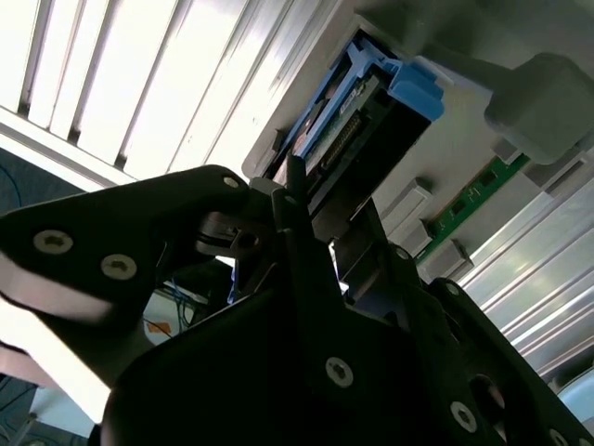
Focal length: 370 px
Input: What is the depth value of the point at 442,337? Roughly is fine.
Output: Approximately 9 cm
Input: How much extra depth does the point at 574,199 have over the point at 189,13? Roughly is fine.
Output: Approximately 5 cm
Input: What depth does the camera see the point at 566,269 at? Roughly is fine.
Output: Approximately 33 cm
Input: is the point at 553,110 closer than 30 cm to the camera
Answer yes or no.
Output: Yes
Input: How far back from the lens is the point at 115,260? Roughly is fine.
Output: Approximately 7 cm
Input: how far away is the point at 284,100 from the camera in this shot
Roughly is fine.
Output: Approximately 26 cm
Input: Please give distance of the point at 284,100 from the point at 553,110. Roughly is fine.
Output: Approximately 17 cm
Input: What's the 3D distance the point at 566,269 to the point at 189,13? Roughly is fine.
Output: Approximately 37 cm
